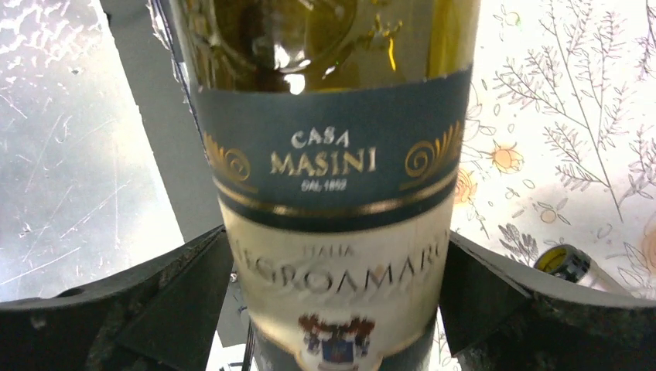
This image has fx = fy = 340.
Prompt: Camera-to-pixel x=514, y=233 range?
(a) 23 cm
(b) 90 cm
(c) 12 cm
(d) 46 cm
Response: a

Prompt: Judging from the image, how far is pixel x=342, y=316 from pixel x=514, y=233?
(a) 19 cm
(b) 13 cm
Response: a

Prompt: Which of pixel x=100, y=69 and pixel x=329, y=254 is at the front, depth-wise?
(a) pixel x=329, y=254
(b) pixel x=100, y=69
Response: a

